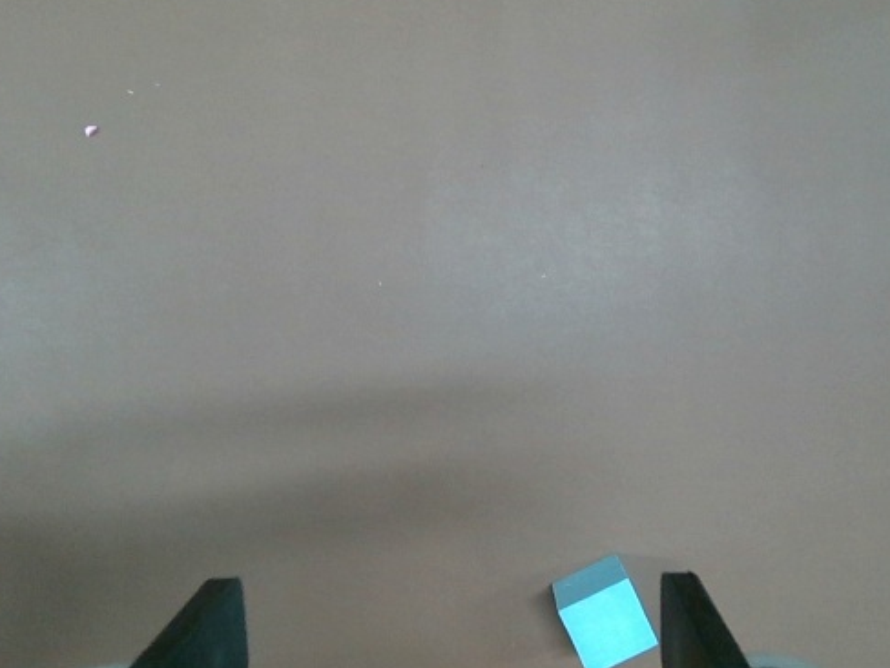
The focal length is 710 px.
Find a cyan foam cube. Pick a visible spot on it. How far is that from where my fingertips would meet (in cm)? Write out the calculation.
Where the fingertips would meet: at (455, 583), depth ≈ 16.4 cm
Cyan foam cube: at (597, 601), depth ≈ 54.6 cm
Ahead = object depth − fingertip depth = 54.6 − 16.4 = 38.2 cm
Right of the fingertips ≈ 8.4 cm
Down from the fingertips ≈ 15.4 cm
Straight-line distance = √(ahead² + right² + down²) = √(38.2² + 8.4² + 15.4²) = 42.0 cm
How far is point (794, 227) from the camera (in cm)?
59.6
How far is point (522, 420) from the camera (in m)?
0.60
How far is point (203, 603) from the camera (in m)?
0.14
